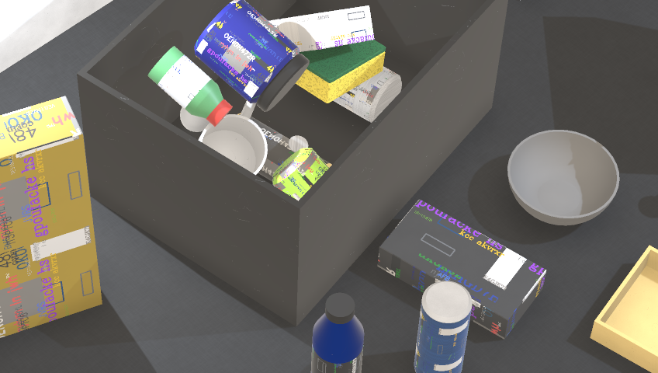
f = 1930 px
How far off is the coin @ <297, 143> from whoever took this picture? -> 7.3 feet
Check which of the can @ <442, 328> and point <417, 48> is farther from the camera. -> Point <417, 48>
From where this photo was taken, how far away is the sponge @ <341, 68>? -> 7.3 feet
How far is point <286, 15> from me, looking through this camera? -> 8.0 feet
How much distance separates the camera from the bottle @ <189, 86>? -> 6.9 feet
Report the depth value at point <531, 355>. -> 7.0 feet
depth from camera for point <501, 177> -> 7.5 feet
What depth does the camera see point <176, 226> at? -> 7.1 feet
